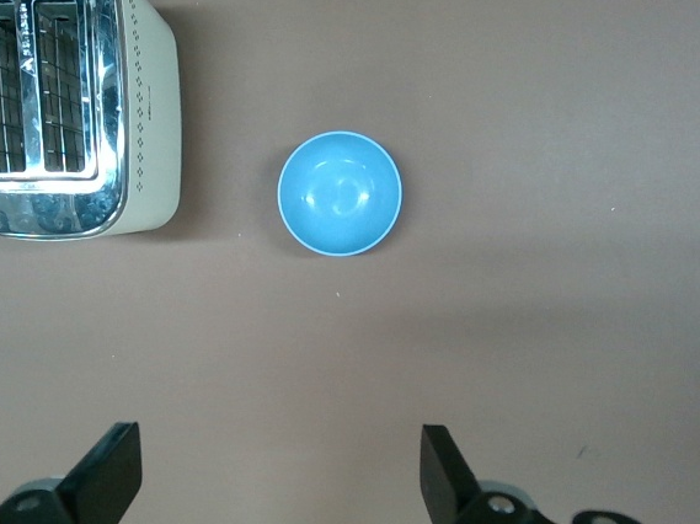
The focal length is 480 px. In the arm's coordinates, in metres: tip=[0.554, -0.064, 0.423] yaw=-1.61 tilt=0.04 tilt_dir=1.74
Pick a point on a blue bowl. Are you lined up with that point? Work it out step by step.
Blue bowl: at (340, 185)
Spot straight below the gripper: (315, 290)
Error right in the image ≈ 0.031 m
Error up in the image ≈ 0.126 m
Image right, in the arm's axes = (cos(yaw), sin(yaw)) = (cos(-1.61), sin(-1.61)) = (-0.039, -0.999)
Image up, in the arm's axes = (-sin(yaw), cos(yaw)) = (0.999, -0.039)
Move = error right · image right + error up · image up = 0.031 · (-0.039, -0.999) + 0.126 · (0.999, -0.039) = (0.125, -0.036) m
Goal = tip + move = (0.554, -0.064) + (0.125, -0.036) = (0.679, -0.100) m
Length of the move = √(0.125² + (-0.036)²) = 0.130 m
Lined up (within 0.02 m)? 0.130 ≥ 0.02, so no
